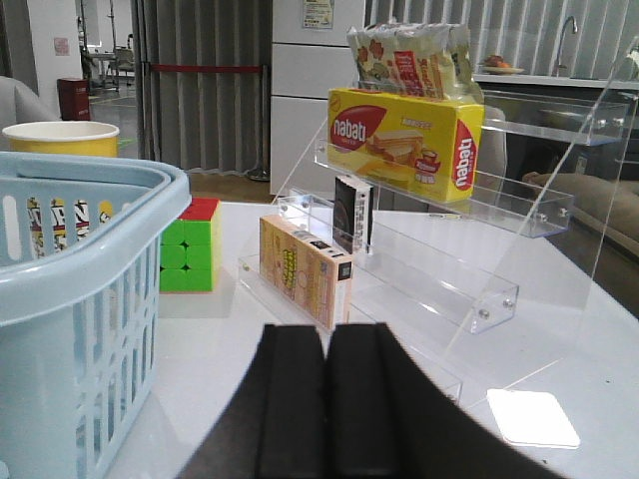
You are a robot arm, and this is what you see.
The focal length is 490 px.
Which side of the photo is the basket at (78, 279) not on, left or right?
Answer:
right
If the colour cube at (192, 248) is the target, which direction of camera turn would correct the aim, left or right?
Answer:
left
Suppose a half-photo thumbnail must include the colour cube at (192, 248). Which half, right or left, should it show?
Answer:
left
